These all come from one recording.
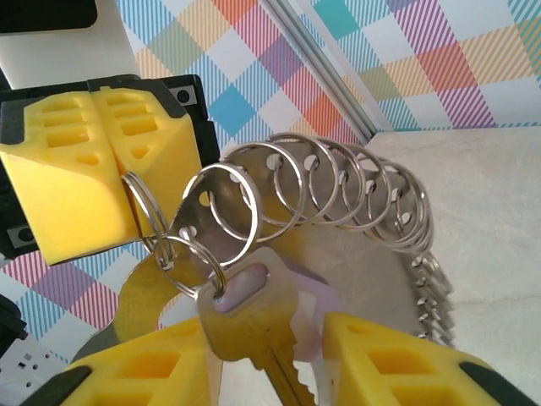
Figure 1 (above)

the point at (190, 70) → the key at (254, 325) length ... 29.0 in
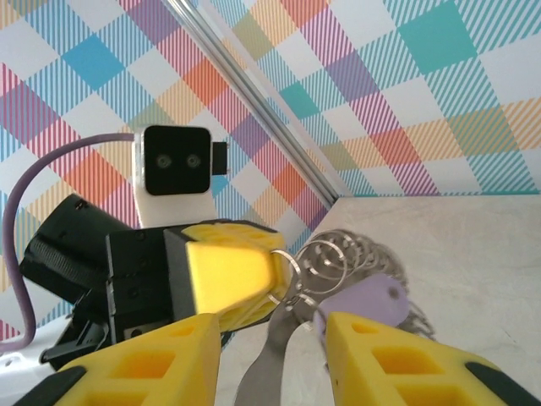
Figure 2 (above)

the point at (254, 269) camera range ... 5.3 in
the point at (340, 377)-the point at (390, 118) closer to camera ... the point at (340, 377)
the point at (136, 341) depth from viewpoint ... 2.9 in
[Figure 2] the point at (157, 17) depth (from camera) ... 30.0 in
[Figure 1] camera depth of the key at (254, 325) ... 3.1 in
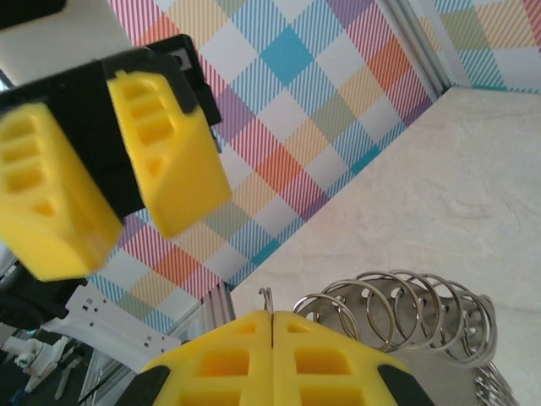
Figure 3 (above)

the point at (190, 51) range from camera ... 6.0 in
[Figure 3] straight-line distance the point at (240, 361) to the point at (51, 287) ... 17.0 in
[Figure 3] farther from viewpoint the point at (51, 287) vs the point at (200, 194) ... the point at (51, 287)
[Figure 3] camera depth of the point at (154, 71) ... 4.7 in
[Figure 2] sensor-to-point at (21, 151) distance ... 25.1 in
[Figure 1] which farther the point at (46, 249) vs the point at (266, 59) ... the point at (266, 59)
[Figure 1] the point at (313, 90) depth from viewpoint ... 33.2 in
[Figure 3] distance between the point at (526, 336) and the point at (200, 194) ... 16.8 in
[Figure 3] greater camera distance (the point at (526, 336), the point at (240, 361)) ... the point at (526, 336)
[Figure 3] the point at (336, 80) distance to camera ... 29.3 in
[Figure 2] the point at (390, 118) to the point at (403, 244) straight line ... 9.8 in
